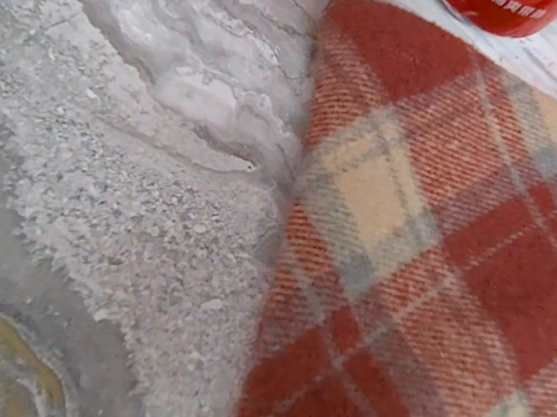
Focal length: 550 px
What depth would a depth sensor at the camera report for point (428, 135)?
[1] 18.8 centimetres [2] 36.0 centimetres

[1] 18.8 centimetres

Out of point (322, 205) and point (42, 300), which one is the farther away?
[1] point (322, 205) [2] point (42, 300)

[1] point (322, 205)

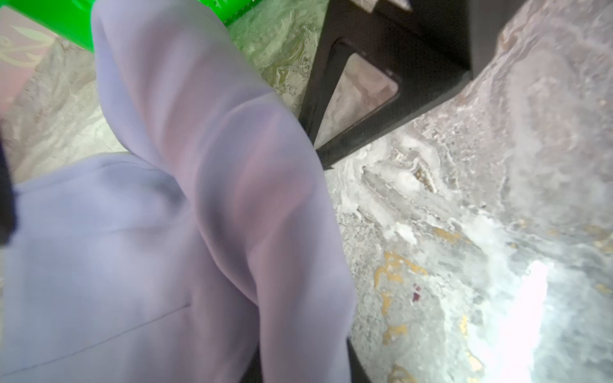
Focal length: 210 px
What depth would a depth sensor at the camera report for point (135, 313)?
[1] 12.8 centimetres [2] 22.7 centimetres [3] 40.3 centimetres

[1] 12.8 centimetres

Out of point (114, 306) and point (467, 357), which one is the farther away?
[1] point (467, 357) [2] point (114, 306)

[2] point (114, 306)

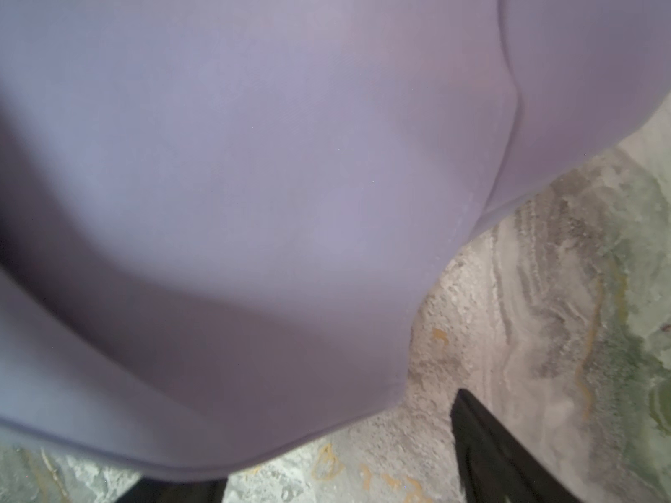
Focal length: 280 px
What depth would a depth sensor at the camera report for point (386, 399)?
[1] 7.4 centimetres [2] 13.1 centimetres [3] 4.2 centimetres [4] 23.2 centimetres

[2] 13.1 centimetres

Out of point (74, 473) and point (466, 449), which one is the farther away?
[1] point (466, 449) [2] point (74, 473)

[2] point (74, 473)

